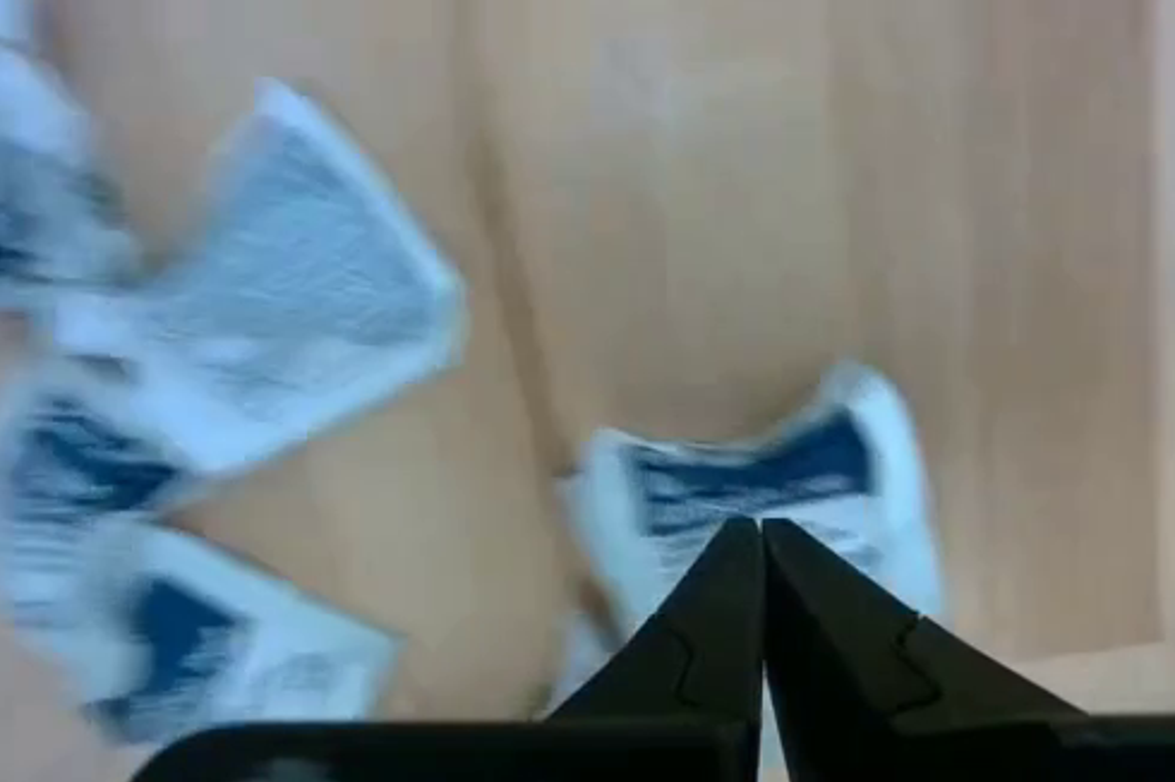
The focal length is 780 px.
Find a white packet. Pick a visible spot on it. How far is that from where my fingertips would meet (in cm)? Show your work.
Where the fingertips would meet: at (779, 557), depth ≈ 10.9 cm
White packet: at (298, 315), depth ≈ 11.5 cm
Ahead = object depth − fingertip depth = 11.5 − 10.9 = 0.6 cm
Right of the fingertips ≈ -7.0 cm
Down from the fingertips ≈ -3.5 cm
Total distance = √(ahead² + right² + down²) = √(0.6² + (-7.0)² + (-3.5)²) = 7.8 cm
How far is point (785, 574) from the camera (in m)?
0.086
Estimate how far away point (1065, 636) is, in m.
0.132
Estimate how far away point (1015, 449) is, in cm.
12.3
